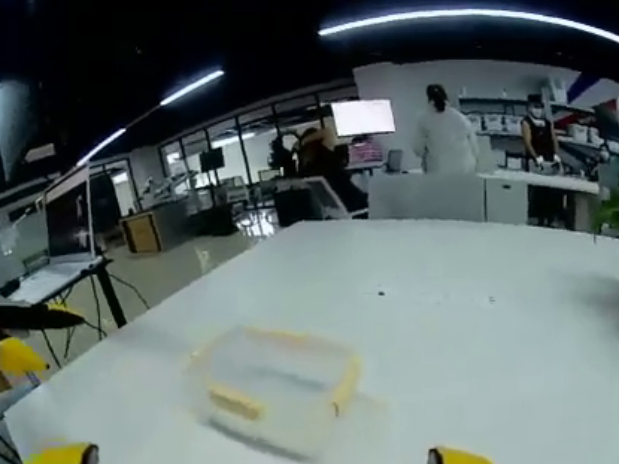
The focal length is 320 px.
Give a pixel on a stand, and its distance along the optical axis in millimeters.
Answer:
(61, 239), 674 millimeters

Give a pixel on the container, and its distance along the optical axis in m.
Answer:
(276, 378), 0.374 m

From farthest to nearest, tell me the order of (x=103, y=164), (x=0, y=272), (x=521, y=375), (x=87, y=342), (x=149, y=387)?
(x=103, y=164)
(x=0, y=272)
(x=87, y=342)
(x=149, y=387)
(x=521, y=375)

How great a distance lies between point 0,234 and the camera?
335.4cm

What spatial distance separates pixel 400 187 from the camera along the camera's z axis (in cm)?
114.3

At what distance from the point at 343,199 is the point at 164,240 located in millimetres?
3190

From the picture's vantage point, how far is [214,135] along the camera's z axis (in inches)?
223.46

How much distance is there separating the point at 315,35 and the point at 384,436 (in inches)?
183.31

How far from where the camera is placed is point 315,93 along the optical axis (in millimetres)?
5573

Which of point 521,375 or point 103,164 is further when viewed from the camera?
point 103,164

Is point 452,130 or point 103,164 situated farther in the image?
point 103,164

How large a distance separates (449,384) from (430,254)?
0.462m

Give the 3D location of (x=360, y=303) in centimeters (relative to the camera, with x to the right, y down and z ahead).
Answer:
(9.2, 12.5, 54.7)

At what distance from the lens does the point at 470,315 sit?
0.451 metres

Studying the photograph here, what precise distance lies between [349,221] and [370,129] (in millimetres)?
2071

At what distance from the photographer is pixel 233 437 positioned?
0.906 ft

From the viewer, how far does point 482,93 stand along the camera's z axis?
402.2 cm

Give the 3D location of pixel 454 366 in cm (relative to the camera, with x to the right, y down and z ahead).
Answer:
(19.1, 15.8, 34.4)

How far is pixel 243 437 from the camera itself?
0.276m
